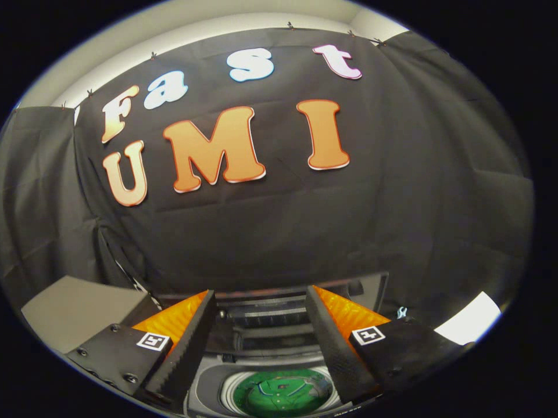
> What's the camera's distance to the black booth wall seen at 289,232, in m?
It's 0.719 m away.
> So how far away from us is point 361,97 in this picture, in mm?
616 mm, roughly.
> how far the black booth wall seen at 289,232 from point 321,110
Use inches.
21.9 in or so.
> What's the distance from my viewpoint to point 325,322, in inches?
Roughly 3.6 in.
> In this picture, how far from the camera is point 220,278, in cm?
About 81.2 cm from the camera.
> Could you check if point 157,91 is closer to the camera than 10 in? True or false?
False
